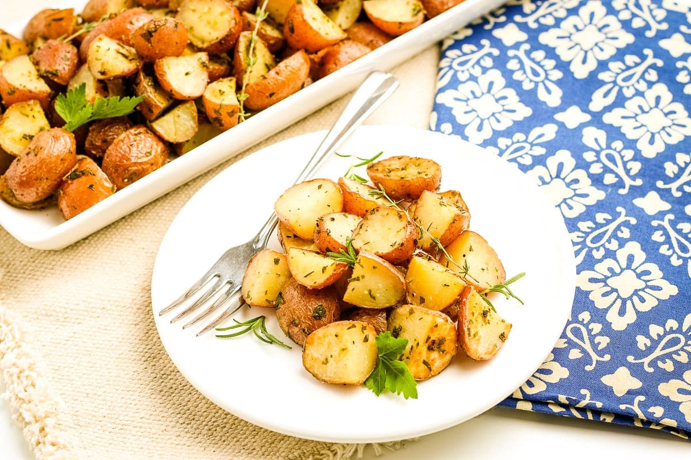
What size is the rosemary sprig at <255, 328> along its longest edge?
[A] 3.8 centimeters
[B] 1.8 centimeters
A
Roughly how long would you say the golden brown potato at <480, 326> is?
[A] 3.5 centimeters
[B] 6.1 centimeters
A
The fork handle at <341, 132> or the rosemary sprig at <255, 328>, which one's closer?
[A] the rosemary sprig
[B] the fork handle
A
How broad is the potato wedge at <341, 352>?
[A] 3.5 centimeters
[B] 2.3 centimeters
A
What gripper opening do I need for the golden brown potato at <480, 326>?
[A] 4.2 centimeters
[B] 7.7 centimeters
[C] 2.3 centimeters
C
How wide is the white plate at <283, 371> from the gripper's point of view?
[A] 20.9 centimeters
[B] 33.0 centimeters
A
Which is the more faraway one, the silver fork at <244, 251> or the potato wedge at <341, 352>?
[A] the potato wedge
[B] the silver fork
B
I'd like the distance from the camera to the golden brown potato at <480, 326>.
[A] 74.6 centimeters
[B] 31.1 centimeters
[C] 48.2 centimeters
C
